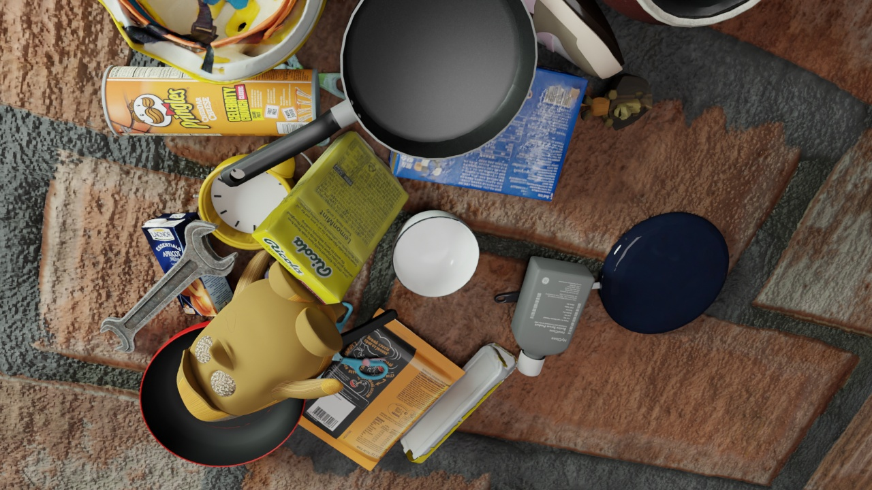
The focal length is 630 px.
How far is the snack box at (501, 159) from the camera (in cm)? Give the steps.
Endpoints: (389, 155), (566, 154)
True size ~ 21.3 cm
Size in the image = sqrt((566 - 389)**2 + (155 - 154)**2) = 177 px
Depth = focal length * true size / size in the image = 630 * 21.3 / 177 = 75.8 cm
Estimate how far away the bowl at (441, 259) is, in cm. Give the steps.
Endpoints: (435, 210), (435, 297)
True size ~ 11.4 cm
Size in the image = 297 - 210 = 87 px
Depth = focal length * true size / size in the image = 630 * 11.4 / 87 = 82.6 cm
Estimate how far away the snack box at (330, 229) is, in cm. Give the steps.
Endpoints: (387, 165), (291, 274)
True size ~ 17.0 cm
Size in the image = sqrt((387 - 291)**2 + (274 - 165)**2) = 145 px
Depth = focal length * true size / size in the image = 630 * 17.0 / 145 = 73.9 cm
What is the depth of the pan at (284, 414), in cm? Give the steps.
Endpoints: (143, 419), (396, 313)
True size ~ 37.0 cm
Size in the image = sqrt((396 - 143)**2 + (419 - 313)**2) = 274 px
Depth = focal length * true size / size in the image = 630 * 37.0 / 274 = 85.1 cm
